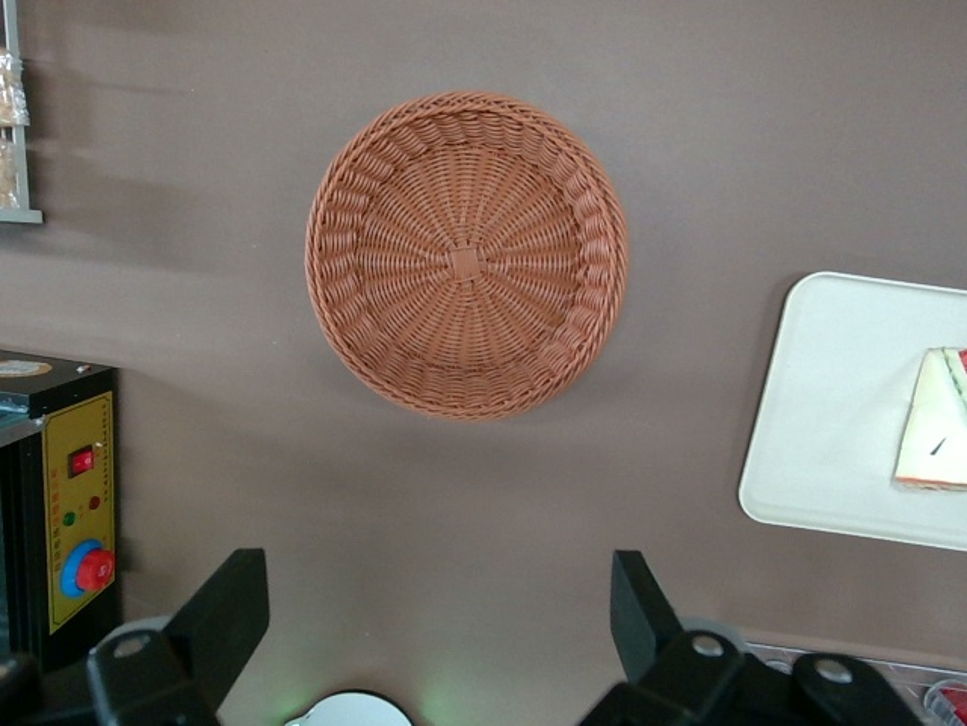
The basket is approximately 291 mm in width.
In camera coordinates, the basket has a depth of 566 mm.
